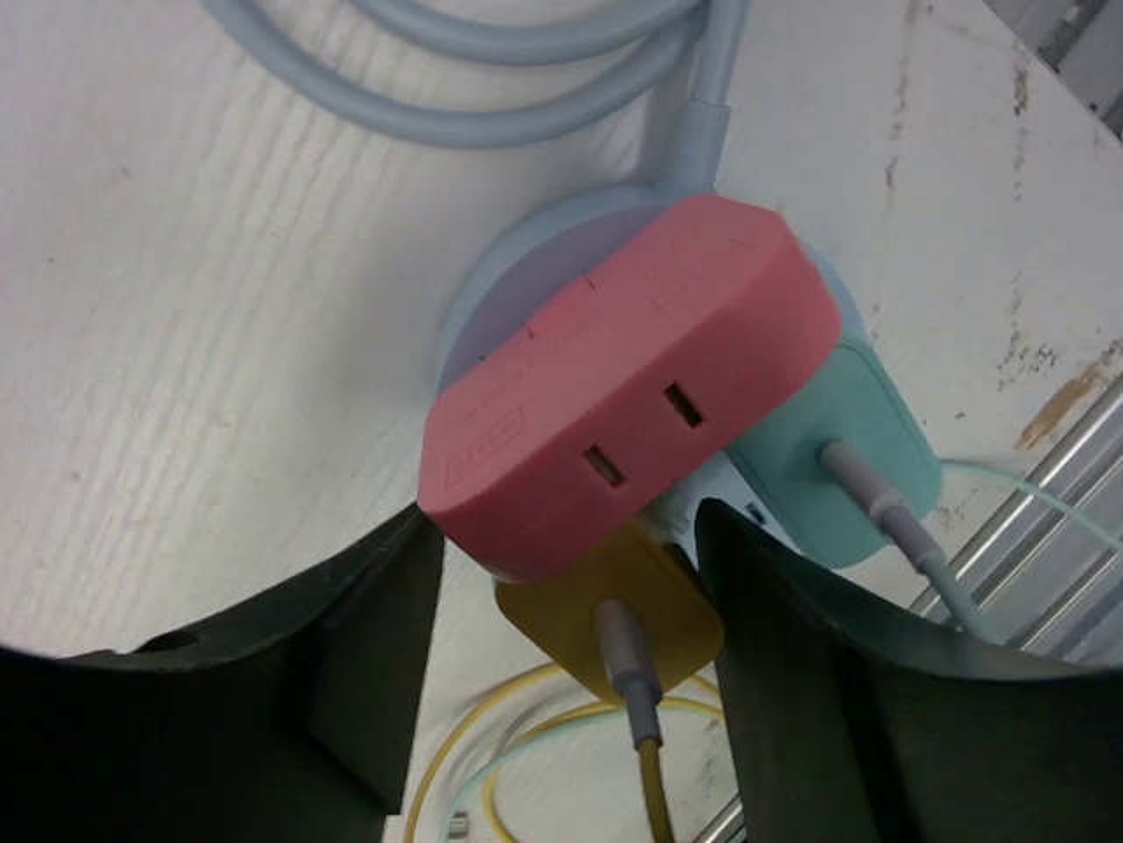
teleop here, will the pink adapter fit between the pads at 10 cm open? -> yep
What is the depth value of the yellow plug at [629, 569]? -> about 12.3 cm
